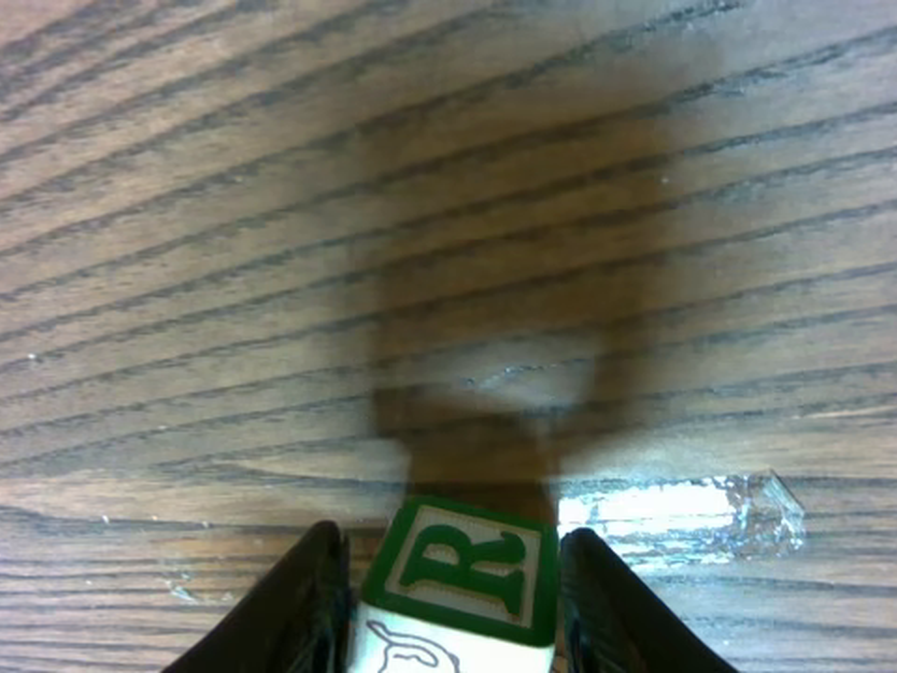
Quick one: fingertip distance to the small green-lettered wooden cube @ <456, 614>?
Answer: About 1.5 cm straight-line.
